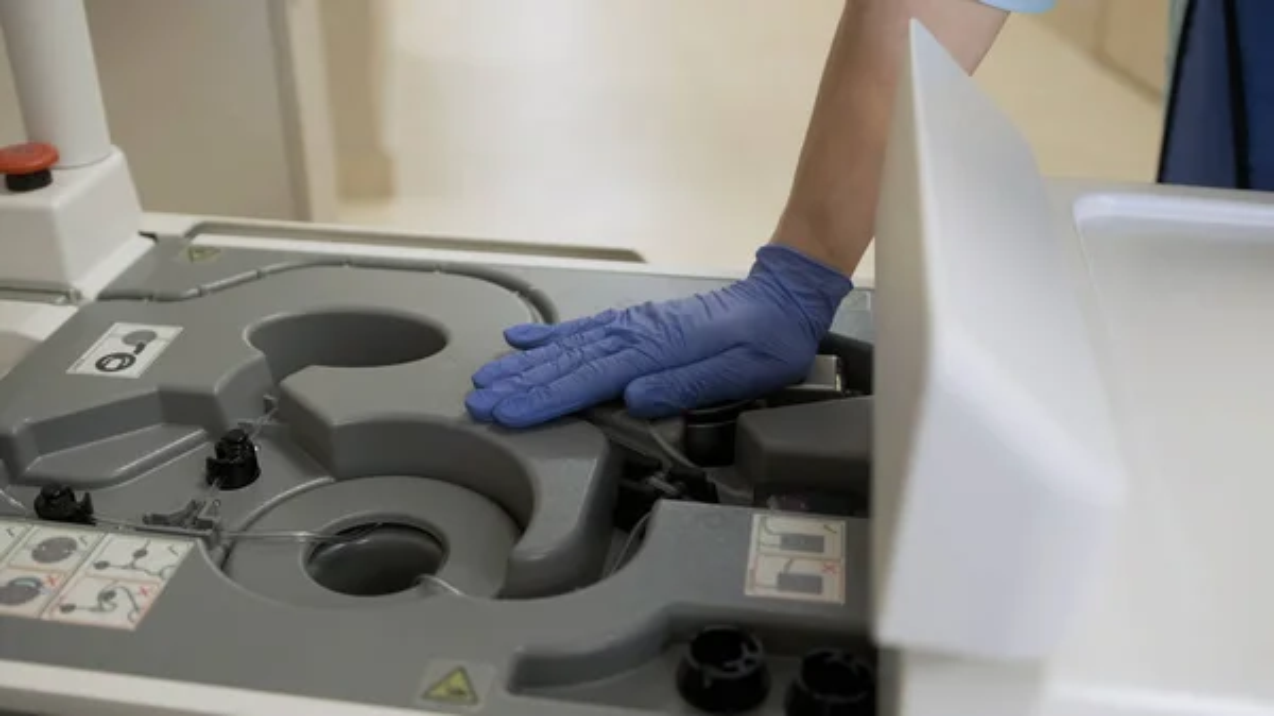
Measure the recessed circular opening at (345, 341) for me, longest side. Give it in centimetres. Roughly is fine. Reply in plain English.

Roughly 11 cm at its longest.

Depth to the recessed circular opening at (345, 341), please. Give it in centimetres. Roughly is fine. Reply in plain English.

Approximately 119 cm.

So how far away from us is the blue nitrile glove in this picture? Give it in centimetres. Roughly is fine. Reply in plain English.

111 cm.

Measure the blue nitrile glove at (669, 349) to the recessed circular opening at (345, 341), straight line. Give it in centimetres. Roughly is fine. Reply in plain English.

20 cm

